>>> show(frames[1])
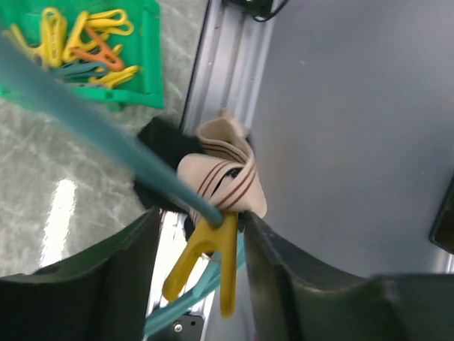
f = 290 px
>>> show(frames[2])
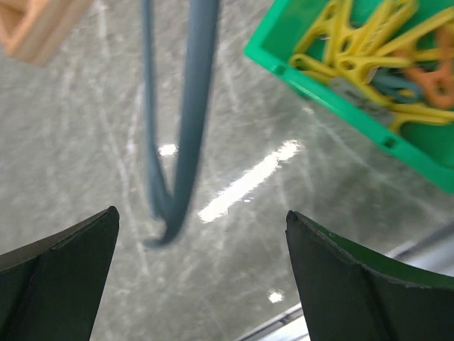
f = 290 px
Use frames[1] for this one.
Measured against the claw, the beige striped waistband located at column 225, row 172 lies right.
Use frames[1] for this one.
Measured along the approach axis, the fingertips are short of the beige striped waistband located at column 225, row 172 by 3 cm.
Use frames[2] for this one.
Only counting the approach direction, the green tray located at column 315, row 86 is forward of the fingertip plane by 10 cm.
